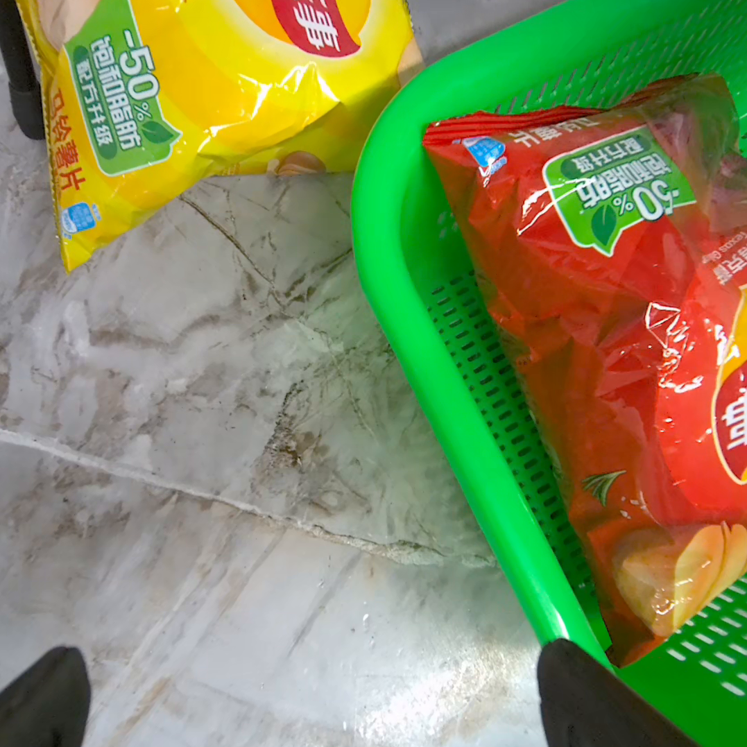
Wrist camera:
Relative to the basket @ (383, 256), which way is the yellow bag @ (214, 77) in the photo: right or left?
left
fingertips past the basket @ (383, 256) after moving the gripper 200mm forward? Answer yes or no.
Yes
